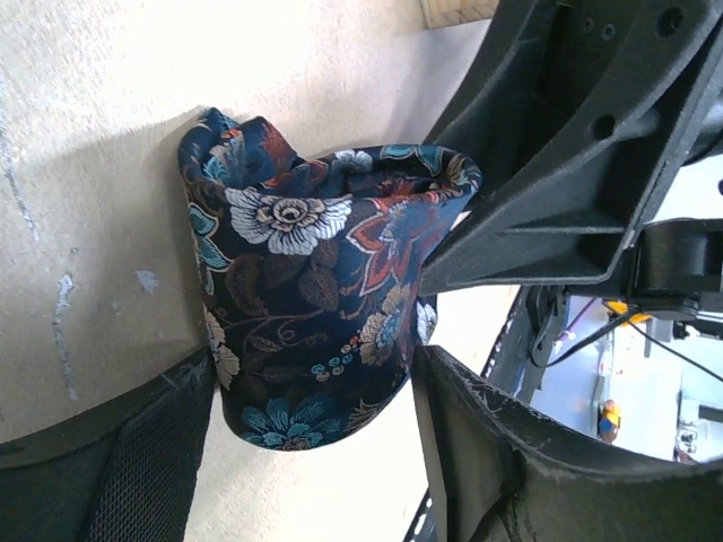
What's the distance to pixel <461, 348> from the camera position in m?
0.331 metres
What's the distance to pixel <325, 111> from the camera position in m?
0.187 metres
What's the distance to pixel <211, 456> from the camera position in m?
0.154 metres
